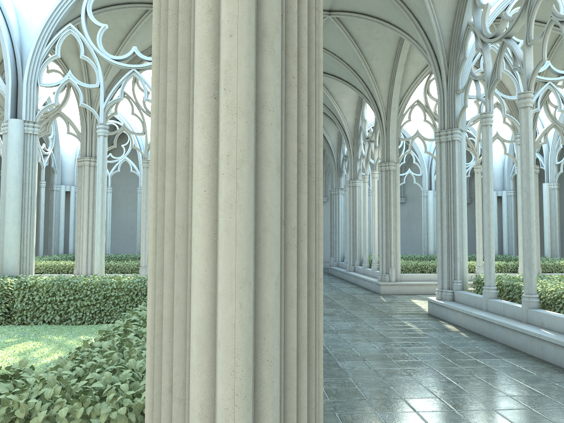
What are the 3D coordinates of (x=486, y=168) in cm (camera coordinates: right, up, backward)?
(382, 80, -915)

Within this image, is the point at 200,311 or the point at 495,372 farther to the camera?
the point at 495,372

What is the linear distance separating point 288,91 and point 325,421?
3.54m

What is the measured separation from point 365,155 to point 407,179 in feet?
35.7

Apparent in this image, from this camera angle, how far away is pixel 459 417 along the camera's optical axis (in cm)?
459

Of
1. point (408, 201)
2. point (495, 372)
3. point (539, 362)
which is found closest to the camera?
point (495, 372)

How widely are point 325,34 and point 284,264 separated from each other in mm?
13856

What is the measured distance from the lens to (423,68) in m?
14.8

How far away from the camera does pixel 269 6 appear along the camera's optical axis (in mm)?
1829

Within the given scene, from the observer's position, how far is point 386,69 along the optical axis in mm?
14751

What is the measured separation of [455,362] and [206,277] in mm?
5844

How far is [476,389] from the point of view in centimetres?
547

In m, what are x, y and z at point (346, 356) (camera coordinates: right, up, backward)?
(0.93, -2.07, -6.99)

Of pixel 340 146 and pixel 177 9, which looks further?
pixel 340 146

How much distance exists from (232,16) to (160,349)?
4.17 ft

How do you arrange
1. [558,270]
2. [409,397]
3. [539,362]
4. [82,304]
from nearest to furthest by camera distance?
[409,397] < [539,362] < [82,304] < [558,270]

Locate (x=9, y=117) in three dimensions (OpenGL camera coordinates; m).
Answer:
(-5.55, 1.91, -9.95)

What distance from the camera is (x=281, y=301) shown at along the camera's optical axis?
6.03ft

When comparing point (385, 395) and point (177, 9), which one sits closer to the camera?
point (177, 9)

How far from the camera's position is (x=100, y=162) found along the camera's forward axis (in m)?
10.2

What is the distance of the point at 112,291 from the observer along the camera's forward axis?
29.9ft

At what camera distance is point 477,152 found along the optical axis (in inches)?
620

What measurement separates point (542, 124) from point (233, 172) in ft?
76.5
